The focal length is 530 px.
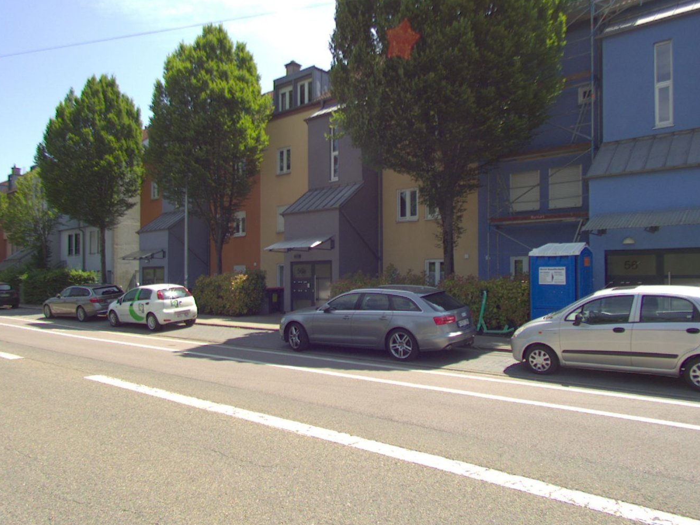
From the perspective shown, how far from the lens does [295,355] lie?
12068mm

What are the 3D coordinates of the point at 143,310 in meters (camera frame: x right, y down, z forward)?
(-7.02, 1.60, 17.35)

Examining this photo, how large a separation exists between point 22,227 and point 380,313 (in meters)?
31.2

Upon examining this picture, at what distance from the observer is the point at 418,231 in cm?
2015

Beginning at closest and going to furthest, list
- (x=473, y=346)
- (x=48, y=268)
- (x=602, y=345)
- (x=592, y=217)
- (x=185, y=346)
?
(x=602, y=345) → (x=473, y=346) → (x=185, y=346) → (x=592, y=217) → (x=48, y=268)

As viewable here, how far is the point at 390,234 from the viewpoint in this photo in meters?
20.9

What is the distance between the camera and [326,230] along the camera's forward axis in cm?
1956

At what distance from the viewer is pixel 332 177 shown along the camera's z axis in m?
21.5

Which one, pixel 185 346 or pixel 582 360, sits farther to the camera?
pixel 185 346

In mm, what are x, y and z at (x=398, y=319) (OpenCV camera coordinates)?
(988, 1160, 11025)

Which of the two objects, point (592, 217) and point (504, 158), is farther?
point (504, 158)

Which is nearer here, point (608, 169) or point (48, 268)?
point (608, 169)

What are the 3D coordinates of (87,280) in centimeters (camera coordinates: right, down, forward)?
(-1603, 109, 3087)

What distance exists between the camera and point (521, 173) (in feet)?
58.6

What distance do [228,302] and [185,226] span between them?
8.20 meters

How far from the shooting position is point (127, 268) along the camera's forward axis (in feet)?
109

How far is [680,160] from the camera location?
1307cm

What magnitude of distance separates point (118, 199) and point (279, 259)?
1106 cm

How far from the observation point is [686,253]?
1280 centimetres

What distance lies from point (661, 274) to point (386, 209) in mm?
10104

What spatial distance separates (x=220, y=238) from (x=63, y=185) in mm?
11907

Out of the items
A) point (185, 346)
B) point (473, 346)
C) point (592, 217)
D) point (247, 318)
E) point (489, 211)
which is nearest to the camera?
point (473, 346)

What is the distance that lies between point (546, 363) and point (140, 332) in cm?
1353
